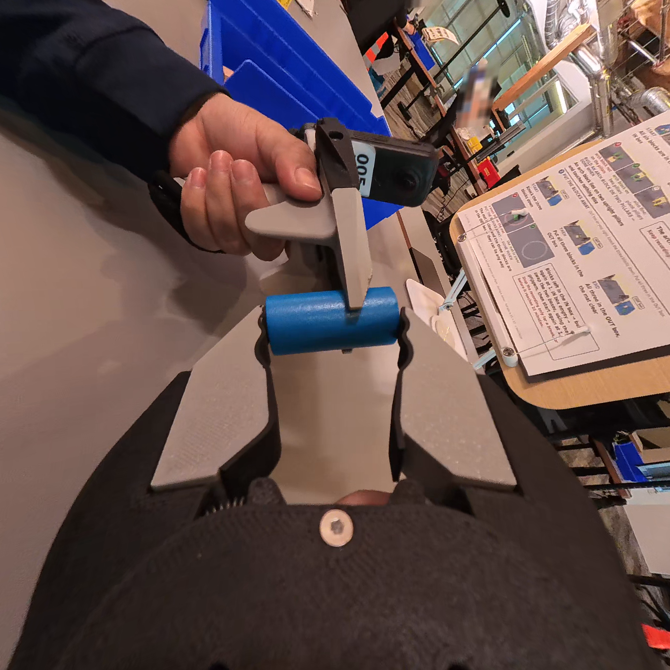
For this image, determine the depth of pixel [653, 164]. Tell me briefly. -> Somewhere near 35 centimeters.
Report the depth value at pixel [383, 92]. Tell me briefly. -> Around 401 centimeters.
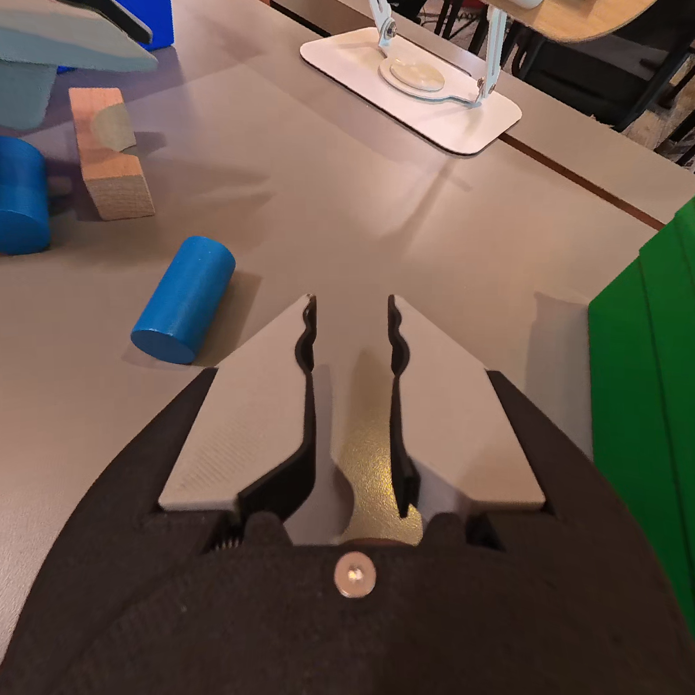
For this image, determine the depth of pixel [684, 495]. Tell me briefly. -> Somewhere near 14 centimeters.
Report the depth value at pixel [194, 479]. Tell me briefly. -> Around 7 centimeters.
